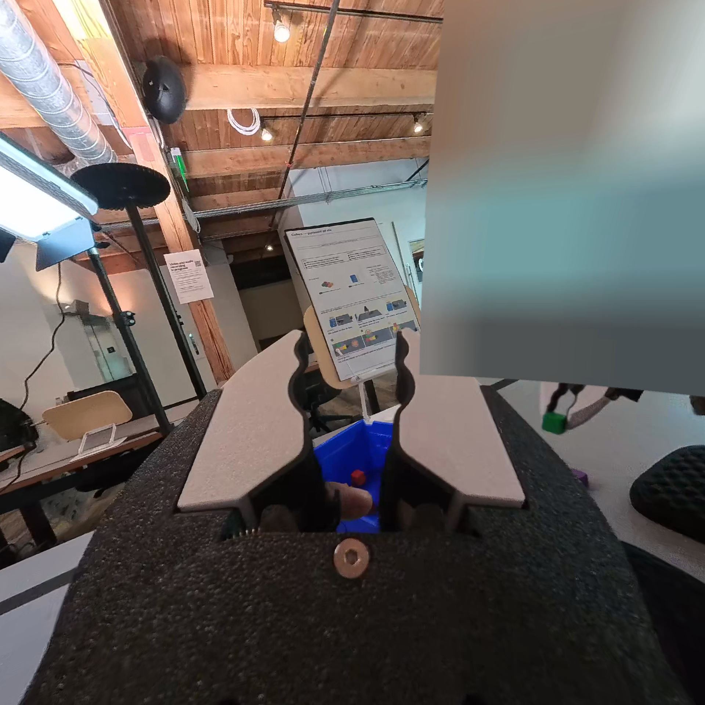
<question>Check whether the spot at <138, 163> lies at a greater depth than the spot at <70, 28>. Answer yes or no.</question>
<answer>Yes.</answer>
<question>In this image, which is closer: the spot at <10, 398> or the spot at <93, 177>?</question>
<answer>The spot at <93, 177>.</answer>
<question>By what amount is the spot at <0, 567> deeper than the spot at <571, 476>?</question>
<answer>1.55 m.</answer>
